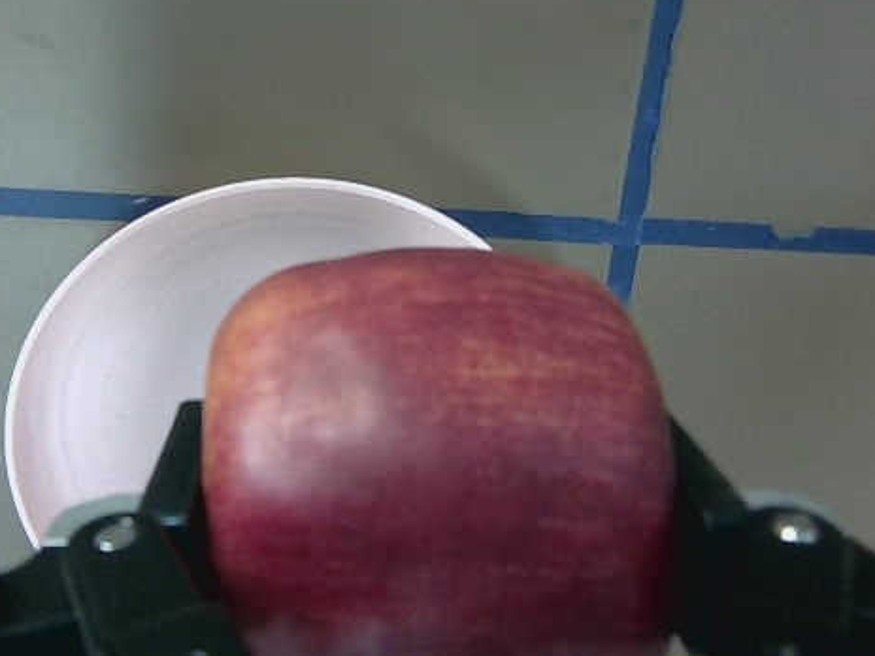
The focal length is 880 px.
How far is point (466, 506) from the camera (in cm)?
11.4
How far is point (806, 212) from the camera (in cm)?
31.8
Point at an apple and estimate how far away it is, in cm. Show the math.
Pixel: (440, 447)
Edges: (204, 465), (672, 465)
Size in the image = 672 - 204 = 468 px
Real size ≈ 6.5 cm
Depth = focal length × real size / size in the image = 880 × 6.5 / 468 = 12.2 cm
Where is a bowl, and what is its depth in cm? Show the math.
Pixel: (117, 347)
Edges: (5, 450), (375, 188)
Size in the image = √((375 - 5)² + (450 - 188)²) = 453 px
Real size ≈ 15.0 cm
Depth = focal length × real size / size in the image = 880 × 15.0 / 453 = 29.1 cm
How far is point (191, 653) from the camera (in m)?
0.08
